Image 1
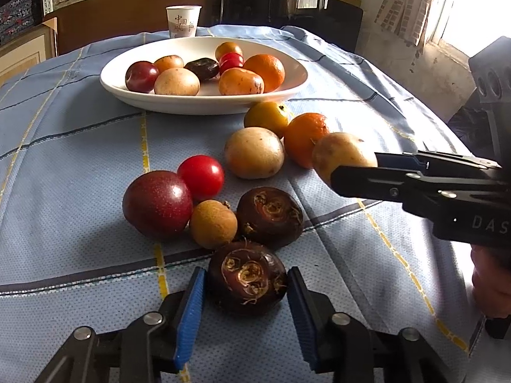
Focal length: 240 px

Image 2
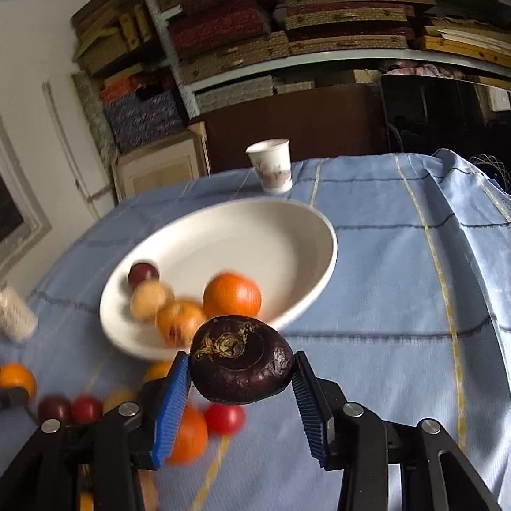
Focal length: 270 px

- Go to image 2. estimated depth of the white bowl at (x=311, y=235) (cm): 28
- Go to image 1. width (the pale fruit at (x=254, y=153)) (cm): 4
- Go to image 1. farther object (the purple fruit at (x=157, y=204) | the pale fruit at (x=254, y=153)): pale fruit
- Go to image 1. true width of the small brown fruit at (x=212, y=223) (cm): 3
